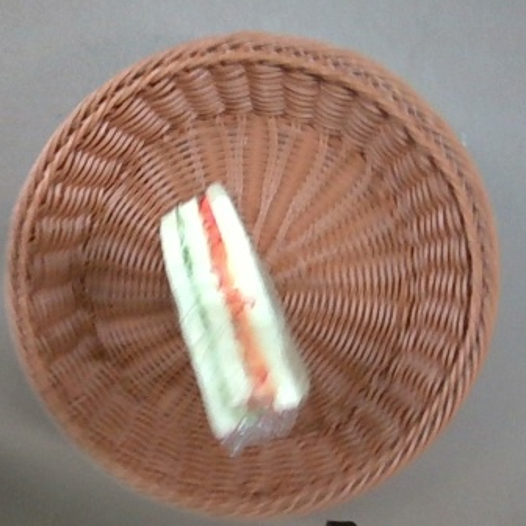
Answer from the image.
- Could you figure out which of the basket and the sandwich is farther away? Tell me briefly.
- The basket, by depth.
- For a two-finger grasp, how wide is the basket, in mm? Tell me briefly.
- Around 288 mm across.
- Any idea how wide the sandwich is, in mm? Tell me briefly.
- Around 55 mm, I'd say.
